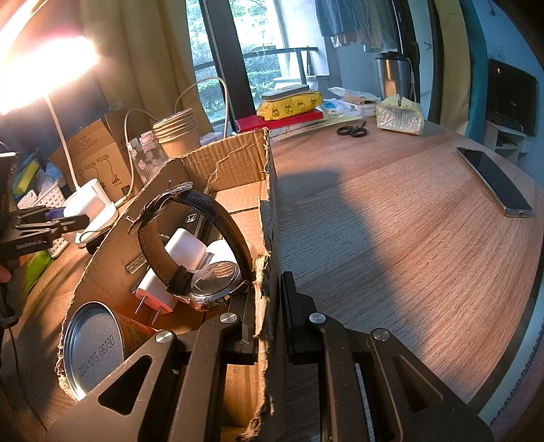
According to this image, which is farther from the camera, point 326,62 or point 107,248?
point 326,62

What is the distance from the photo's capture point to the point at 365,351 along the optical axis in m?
0.061

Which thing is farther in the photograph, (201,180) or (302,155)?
(302,155)

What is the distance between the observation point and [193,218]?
204 mm

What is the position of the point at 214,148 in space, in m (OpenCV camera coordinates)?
(-0.066, -0.090, 0.238)

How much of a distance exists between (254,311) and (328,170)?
0.224 meters

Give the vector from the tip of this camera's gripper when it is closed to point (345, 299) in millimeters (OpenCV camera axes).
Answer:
(51, 16, 0)

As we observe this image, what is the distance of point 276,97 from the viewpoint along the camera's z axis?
0.366 meters

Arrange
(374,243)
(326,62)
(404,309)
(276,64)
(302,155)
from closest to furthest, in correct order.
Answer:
(404,309) < (374,243) < (302,155) < (326,62) < (276,64)

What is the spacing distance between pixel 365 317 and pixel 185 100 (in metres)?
0.509

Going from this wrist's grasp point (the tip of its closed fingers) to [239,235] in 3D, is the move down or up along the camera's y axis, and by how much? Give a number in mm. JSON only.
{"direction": "up", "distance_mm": 30}

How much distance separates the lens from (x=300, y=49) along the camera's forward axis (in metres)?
1.653

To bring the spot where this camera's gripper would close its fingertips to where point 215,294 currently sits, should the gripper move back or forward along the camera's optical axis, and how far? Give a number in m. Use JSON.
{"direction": "back", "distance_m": 0.023}

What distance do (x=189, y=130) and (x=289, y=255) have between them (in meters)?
0.258

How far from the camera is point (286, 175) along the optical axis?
27.0 cm

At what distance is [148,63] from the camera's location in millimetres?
306

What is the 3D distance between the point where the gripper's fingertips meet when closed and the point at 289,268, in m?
0.033

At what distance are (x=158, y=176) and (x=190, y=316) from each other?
15.3 centimetres

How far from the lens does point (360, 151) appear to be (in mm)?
290

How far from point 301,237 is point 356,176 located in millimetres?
120

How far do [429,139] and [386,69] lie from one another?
20.9cm

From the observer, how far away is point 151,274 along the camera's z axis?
0.121 m

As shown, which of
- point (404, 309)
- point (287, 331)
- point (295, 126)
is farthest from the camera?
point (295, 126)

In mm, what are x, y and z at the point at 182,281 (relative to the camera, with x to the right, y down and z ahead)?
(-55, 38, 123)

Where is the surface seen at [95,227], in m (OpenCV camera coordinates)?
(-0.300, 0.008, 0.271)

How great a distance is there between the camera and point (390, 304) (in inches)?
4.59
